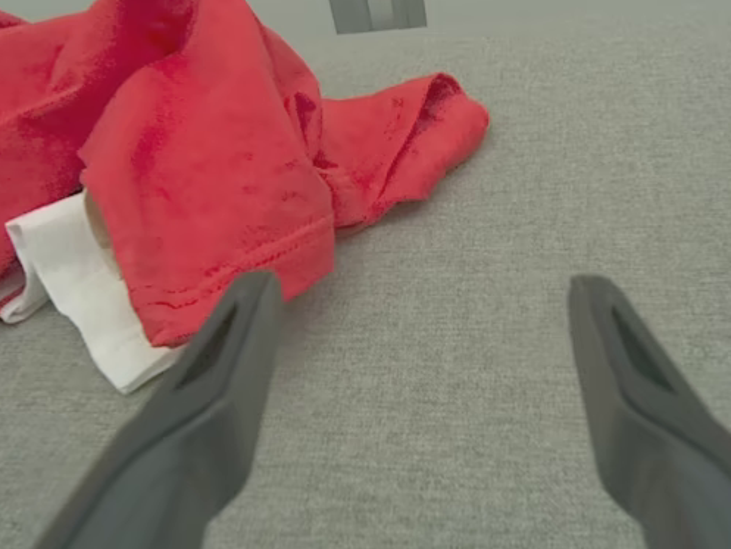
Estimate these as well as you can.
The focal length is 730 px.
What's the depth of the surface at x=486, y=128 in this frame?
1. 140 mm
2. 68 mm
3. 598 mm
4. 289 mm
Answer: 4
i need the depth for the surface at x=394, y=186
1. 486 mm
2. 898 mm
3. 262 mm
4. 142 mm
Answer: 3
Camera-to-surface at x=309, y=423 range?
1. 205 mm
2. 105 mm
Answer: 1
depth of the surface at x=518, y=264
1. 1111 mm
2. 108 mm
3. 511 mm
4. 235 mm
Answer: 4
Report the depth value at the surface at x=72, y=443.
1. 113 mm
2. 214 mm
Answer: 2
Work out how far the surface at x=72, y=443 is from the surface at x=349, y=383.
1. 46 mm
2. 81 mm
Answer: 2
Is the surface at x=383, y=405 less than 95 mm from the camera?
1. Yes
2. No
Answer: 2
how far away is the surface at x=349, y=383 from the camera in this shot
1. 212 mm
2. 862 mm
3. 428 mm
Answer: 1
